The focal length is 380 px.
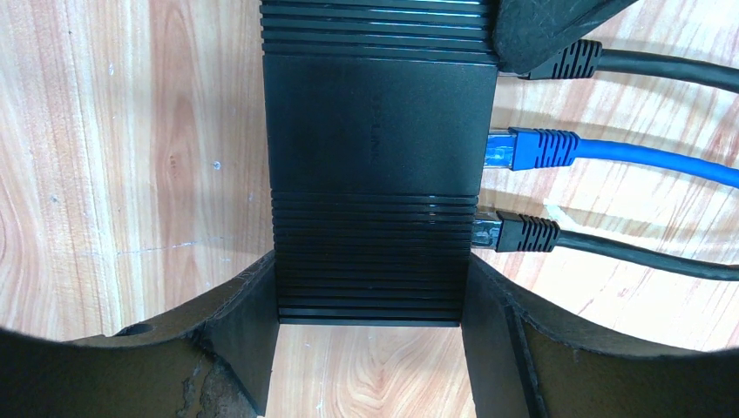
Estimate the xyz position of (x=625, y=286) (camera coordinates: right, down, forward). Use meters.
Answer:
(0.110, 0.033, 0.164)

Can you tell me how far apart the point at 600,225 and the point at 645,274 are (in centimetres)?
3.5

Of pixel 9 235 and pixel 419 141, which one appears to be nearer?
pixel 419 141

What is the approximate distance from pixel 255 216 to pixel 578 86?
0.418 ft

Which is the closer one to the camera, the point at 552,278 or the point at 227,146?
the point at 227,146

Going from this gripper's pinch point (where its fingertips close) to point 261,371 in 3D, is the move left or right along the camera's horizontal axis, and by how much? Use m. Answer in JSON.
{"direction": "left", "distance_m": 0.031}

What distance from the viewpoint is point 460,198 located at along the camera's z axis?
0.117m

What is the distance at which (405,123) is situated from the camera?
10.9cm

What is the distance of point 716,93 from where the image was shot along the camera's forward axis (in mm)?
134

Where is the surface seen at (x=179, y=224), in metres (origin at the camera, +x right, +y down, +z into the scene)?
(-0.077, 0.005, 0.147)

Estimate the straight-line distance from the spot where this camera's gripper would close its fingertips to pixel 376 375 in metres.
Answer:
0.068

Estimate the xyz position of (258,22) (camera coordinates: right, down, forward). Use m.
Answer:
(-0.038, -0.061, 0.121)

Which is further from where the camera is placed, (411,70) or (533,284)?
(533,284)

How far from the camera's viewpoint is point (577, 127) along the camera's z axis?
13.7 centimetres

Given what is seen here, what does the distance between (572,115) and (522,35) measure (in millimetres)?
55

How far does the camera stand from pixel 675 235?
155mm

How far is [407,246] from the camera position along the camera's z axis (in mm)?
123

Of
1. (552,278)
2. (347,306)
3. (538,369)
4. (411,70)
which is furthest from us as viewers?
(552,278)

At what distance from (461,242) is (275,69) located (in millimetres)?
76

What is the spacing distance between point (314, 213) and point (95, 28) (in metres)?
0.093

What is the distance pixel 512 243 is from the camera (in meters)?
0.134

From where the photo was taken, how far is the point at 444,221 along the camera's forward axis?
4.73 inches

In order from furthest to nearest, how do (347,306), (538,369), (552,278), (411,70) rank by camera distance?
1. (552,278)
2. (347,306)
3. (411,70)
4. (538,369)

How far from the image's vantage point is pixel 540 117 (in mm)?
135

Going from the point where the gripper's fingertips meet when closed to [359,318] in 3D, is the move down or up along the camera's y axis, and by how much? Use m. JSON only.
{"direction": "down", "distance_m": 0.020}

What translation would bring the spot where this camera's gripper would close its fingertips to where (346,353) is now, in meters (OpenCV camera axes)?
(-0.012, 0.048, 0.025)

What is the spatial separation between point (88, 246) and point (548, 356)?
16.8 centimetres
